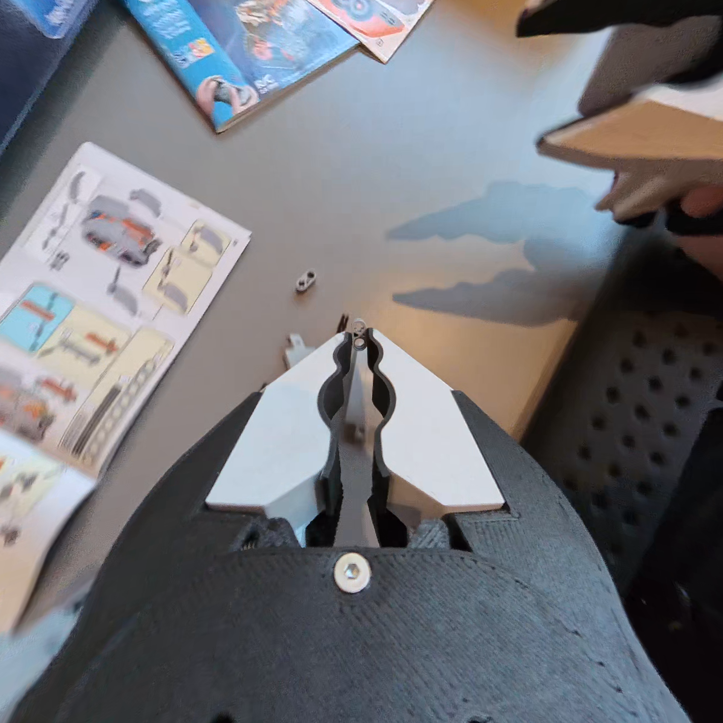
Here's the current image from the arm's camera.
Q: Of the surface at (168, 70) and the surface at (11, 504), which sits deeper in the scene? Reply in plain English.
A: Between the surface at (168, 70) and the surface at (11, 504), the object deeper in the scene is the surface at (168, 70).
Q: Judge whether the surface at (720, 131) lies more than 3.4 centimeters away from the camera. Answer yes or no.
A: yes
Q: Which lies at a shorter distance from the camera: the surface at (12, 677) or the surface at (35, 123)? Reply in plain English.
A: Out of the surface at (12, 677) and the surface at (35, 123), closest to the camera is the surface at (12, 677).
